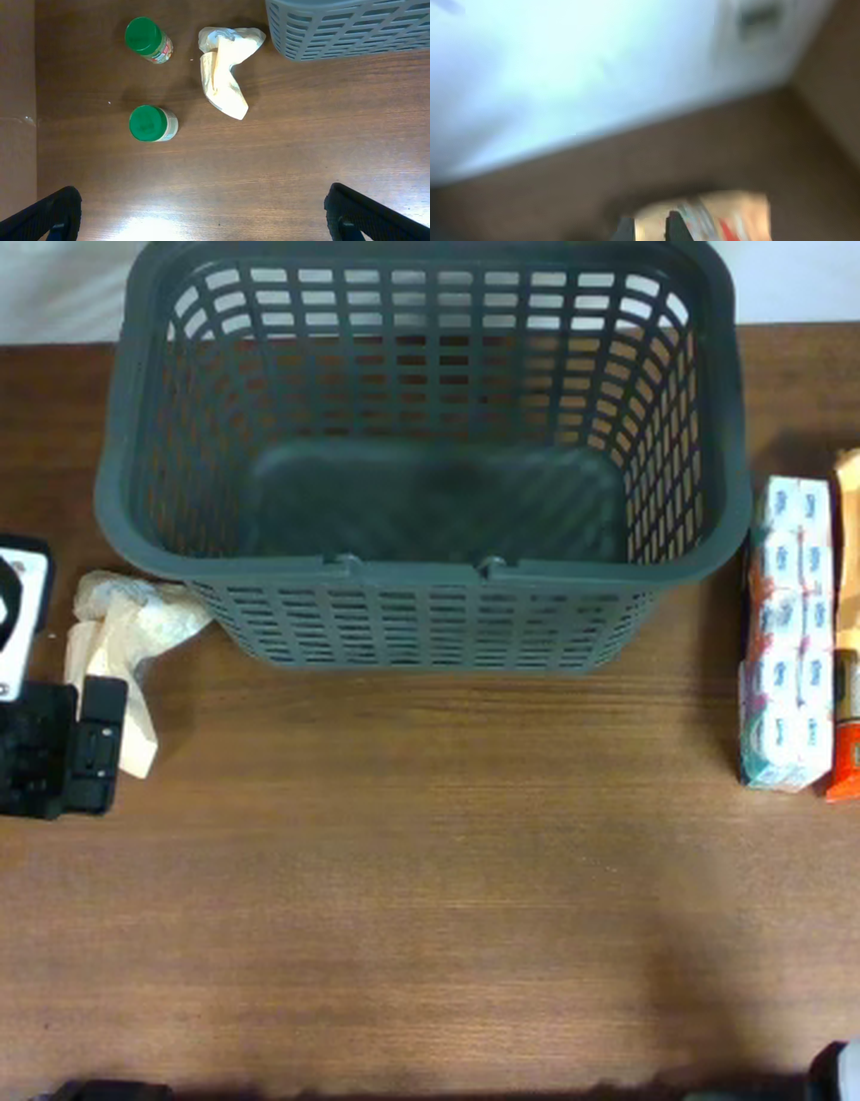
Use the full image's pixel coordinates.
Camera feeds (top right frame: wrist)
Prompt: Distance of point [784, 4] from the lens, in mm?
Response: ~448 millimetres

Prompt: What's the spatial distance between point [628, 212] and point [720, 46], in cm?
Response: ~33.2 centimetres

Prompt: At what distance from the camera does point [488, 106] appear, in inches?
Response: ~16.7 inches

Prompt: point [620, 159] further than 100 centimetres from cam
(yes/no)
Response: no

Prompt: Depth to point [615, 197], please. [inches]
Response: ~19.9 inches

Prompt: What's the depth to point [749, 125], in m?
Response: ~0.584 metres

